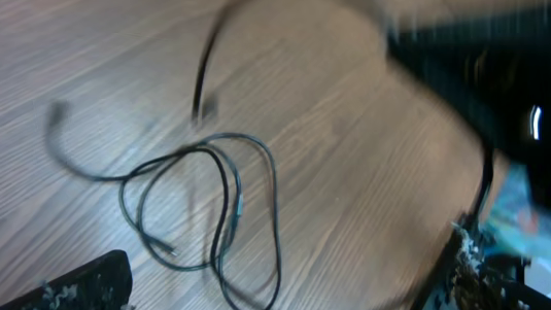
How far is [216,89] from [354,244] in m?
0.32

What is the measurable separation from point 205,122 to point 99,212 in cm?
17.2

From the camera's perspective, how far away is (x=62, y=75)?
0.41 meters

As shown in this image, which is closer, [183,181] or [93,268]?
[93,268]

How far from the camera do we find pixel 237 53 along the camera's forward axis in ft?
1.72

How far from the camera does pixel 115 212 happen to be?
1.324ft

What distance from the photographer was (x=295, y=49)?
0.57 m

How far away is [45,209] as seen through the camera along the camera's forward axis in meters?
0.38

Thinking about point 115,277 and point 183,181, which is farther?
point 183,181

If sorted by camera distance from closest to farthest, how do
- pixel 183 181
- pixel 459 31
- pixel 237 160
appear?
pixel 459 31 < pixel 183 181 < pixel 237 160

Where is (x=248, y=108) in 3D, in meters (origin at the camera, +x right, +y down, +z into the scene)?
(-0.039, -0.070, 0.510)

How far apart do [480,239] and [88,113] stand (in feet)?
2.29

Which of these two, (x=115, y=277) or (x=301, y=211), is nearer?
(x=115, y=277)

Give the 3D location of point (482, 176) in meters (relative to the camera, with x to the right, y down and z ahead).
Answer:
(0.462, 0.048, 0.714)

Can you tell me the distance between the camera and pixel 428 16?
2.528ft

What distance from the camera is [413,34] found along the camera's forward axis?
0.13 meters

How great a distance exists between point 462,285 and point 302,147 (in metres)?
0.45

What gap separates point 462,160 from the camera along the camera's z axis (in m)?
0.70

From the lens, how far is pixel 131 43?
45.8 cm

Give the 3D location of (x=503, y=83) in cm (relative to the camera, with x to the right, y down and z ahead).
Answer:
(8.9, -2.8, 12.4)

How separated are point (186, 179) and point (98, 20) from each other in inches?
9.37

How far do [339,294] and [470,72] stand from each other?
44.3cm

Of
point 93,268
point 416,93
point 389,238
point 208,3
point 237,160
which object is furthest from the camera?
point 416,93
